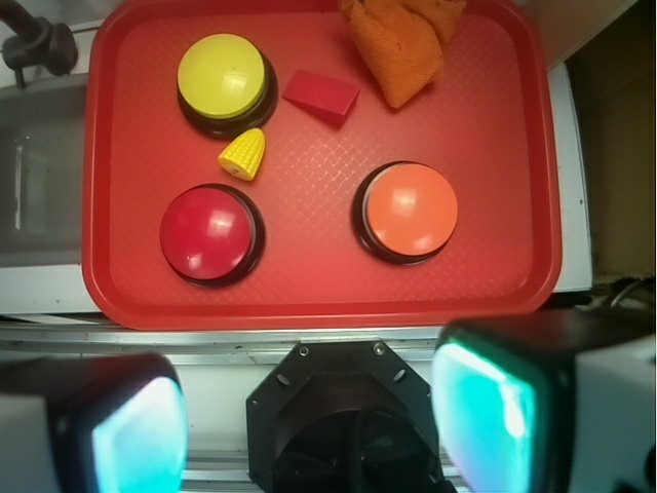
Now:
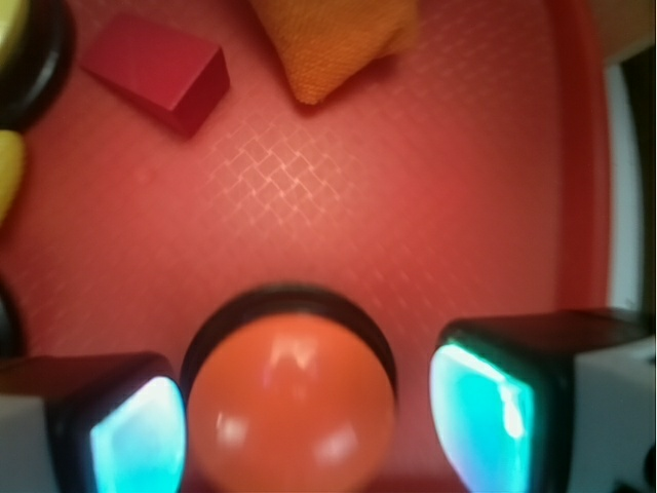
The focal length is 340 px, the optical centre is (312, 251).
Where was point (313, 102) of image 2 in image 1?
[398, 107]
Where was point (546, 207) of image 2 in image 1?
[520, 149]
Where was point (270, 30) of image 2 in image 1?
[379, 76]
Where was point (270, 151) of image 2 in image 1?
[378, 132]
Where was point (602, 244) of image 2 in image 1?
[551, 164]
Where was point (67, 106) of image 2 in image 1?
[279, 117]
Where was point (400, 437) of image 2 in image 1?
[454, 270]
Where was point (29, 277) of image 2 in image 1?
[267, 199]
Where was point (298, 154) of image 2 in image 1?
[391, 132]
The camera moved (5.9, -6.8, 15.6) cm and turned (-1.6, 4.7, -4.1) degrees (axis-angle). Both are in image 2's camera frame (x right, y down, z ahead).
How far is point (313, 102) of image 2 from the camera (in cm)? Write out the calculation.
Same point in image 1: (398, 107)
Lens distortion: small
Without the rotation = (398, 107) rotated by (1.6, -4.7, 4.1) degrees = (380, 104)
Disparity in x = 380 − 313 = 67 px
Pixels from centre = 380 − 312 = 68 px
Depth = (focal length × move right − pixels from centre × move ahead) / disparity = (340 × 5.9 − 68 × 15.6) / 67 = (2006 − 1060.8) / 67 = 945.2 / 67 = 14.1 cm
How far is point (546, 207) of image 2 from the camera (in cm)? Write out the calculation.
Same point in image 1: (520, 149)
Lens distortion: too large to triangulate
Depth ≈ 15.8 cm
